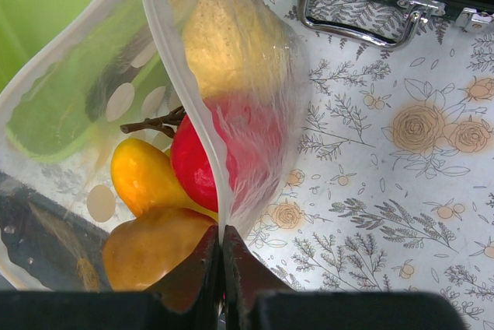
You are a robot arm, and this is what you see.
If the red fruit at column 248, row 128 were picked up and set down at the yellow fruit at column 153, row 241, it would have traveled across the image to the left.
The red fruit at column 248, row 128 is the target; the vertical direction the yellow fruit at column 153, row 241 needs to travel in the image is up.
